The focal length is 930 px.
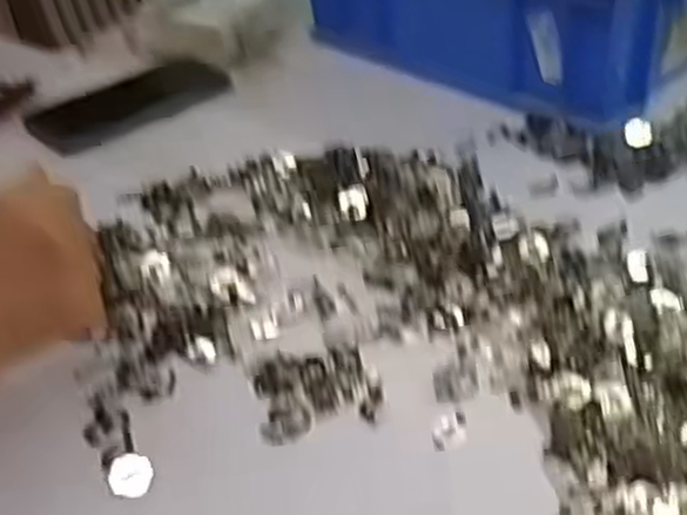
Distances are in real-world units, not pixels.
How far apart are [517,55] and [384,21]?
13.5 centimetres

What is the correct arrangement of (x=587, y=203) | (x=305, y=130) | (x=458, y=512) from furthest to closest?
(x=305, y=130), (x=587, y=203), (x=458, y=512)

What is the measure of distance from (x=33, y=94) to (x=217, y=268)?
0.30 metres

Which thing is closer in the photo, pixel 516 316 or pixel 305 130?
pixel 516 316

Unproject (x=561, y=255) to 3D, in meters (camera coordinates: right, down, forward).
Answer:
(0.139, -0.002, 0.585)

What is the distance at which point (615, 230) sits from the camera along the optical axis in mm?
603

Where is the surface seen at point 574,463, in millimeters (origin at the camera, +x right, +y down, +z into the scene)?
(114, 102, 449)

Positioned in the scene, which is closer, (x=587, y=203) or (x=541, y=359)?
(x=541, y=359)

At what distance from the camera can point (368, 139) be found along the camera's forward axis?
2.351ft

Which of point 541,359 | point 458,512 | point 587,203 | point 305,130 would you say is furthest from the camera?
point 305,130

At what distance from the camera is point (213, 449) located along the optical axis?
47.9 cm

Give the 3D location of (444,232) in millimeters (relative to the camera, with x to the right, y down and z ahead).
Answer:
(66, -16, 606)

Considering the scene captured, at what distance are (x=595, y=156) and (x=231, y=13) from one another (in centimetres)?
37.4

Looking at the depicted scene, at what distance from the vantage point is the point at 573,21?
2.176 feet

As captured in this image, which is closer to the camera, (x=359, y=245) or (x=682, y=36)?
(x=359, y=245)

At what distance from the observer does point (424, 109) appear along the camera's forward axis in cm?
74.1

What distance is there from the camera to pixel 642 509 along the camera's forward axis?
423 millimetres

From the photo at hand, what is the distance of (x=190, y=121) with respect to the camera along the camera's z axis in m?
0.77

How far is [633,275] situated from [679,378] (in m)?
0.11

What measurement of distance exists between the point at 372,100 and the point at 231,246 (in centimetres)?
19.9

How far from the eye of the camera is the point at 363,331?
1.788 ft

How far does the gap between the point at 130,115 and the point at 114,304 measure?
0.25m

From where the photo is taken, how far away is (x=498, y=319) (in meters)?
0.54
